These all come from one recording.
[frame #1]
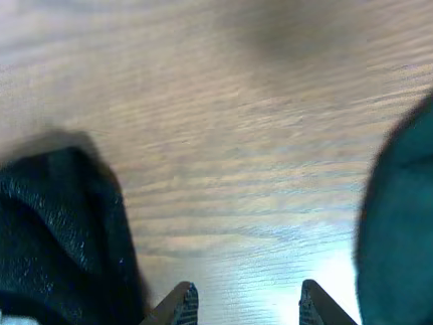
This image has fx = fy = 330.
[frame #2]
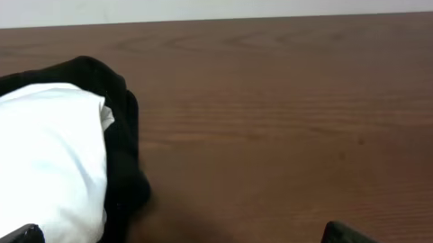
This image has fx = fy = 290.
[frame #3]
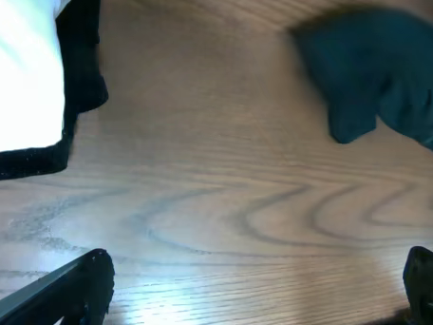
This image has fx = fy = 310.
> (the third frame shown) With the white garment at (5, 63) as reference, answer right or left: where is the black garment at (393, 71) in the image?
Right
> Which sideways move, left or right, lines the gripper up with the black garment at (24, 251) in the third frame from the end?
Left
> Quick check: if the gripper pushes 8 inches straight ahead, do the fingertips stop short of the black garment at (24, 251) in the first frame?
No
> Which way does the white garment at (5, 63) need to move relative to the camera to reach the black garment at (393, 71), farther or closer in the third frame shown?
Farther
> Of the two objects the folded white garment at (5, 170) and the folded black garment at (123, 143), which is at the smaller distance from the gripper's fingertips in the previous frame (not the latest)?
The folded white garment
